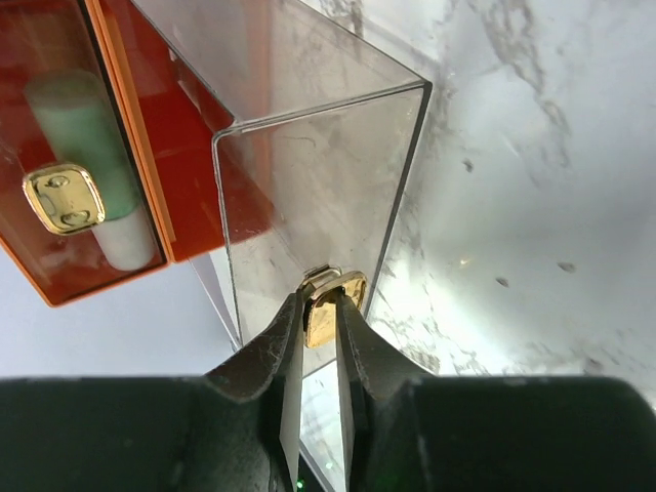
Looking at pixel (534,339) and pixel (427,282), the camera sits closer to pixel (534,339).
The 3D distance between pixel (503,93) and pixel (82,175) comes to 0.173 m.
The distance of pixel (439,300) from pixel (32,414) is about 0.141 m.
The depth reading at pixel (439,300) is 0.156 m.
